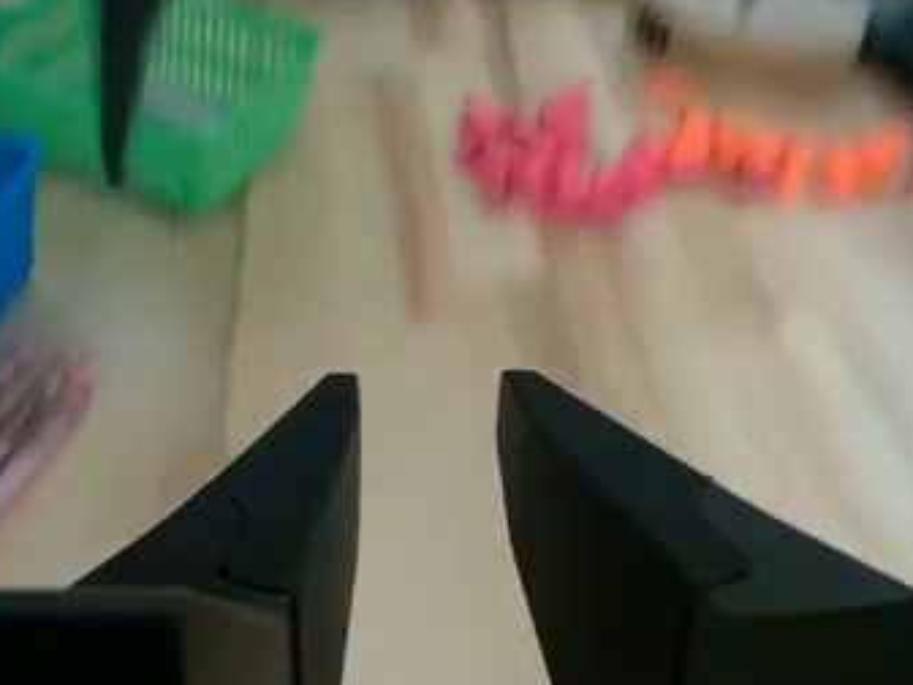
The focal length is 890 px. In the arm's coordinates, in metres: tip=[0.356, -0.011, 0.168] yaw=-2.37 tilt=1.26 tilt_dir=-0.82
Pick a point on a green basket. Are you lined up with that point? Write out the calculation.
Green basket: pixel (232, 55)
Spot straight below the gripper: below the image
Error right in the image ≈ -0.068 m
Error up in the image ≈ 0.346 m
Image right, in the arm's axes = (cos(yaw), sin(yaw)) = (cos(-2.37), sin(-2.37)) = (-0.717, -0.697)
Image up, in the arm's axes = (-sin(yaw), cos(yaw)) = (0.697, -0.717)
Move = error right × image right + error up × image up = -0.068 × (-0.717, -0.697) + 0.346 × (0.697, -0.717) = (0.290, -0.201) m
Goal = tip + move = (0.356, -0.011) + (0.290, -0.201) = (0.646, -0.212) m
Length of the move = √(0.290² + (-0.201)²) = 0.353 m
Lined up (within 0.02 m)? 0.353 ≥ 0.02, so no
